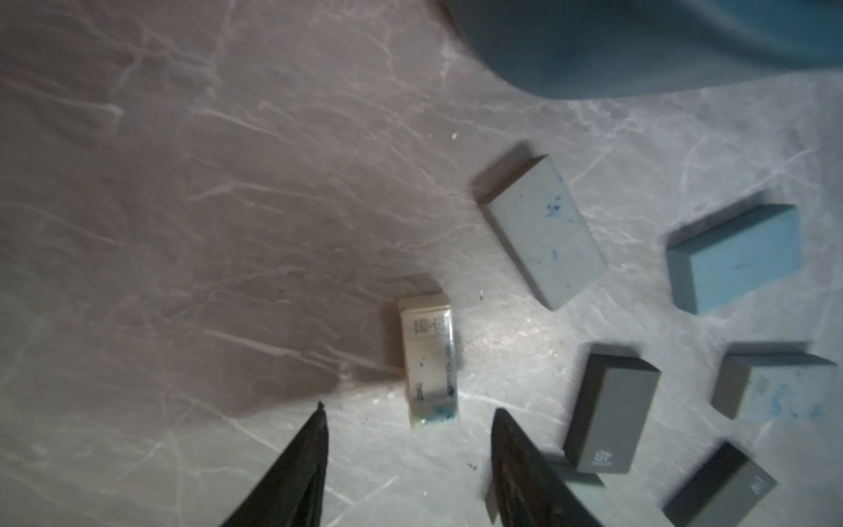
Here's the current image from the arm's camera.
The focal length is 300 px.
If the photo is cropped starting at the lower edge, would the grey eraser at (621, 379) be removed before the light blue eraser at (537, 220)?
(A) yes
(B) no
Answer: (A) yes
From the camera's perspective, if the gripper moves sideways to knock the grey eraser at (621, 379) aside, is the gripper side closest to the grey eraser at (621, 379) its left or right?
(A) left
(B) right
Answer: (B) right
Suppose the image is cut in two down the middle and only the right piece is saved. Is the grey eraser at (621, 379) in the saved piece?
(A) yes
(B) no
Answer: (A) yes
